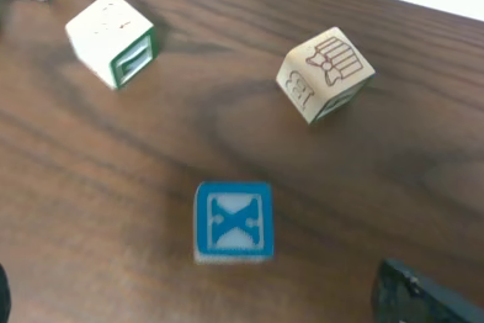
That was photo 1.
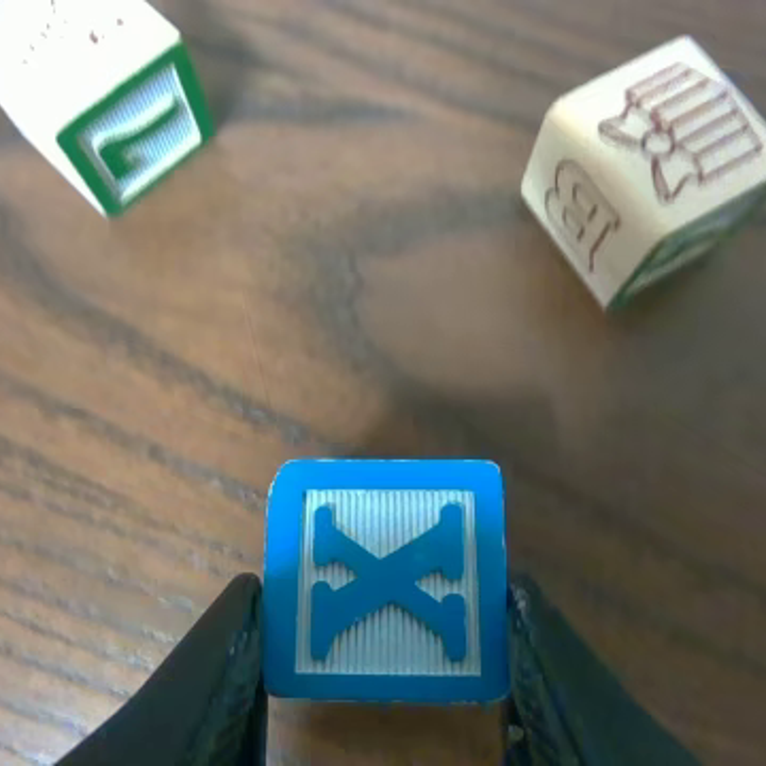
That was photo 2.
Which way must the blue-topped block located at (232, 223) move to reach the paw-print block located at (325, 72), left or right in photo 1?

right

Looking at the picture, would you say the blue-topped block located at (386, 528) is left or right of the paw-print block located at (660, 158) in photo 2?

left

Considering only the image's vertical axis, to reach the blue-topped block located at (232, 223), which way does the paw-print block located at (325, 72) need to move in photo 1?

down

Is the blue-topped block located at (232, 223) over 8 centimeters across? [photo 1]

no

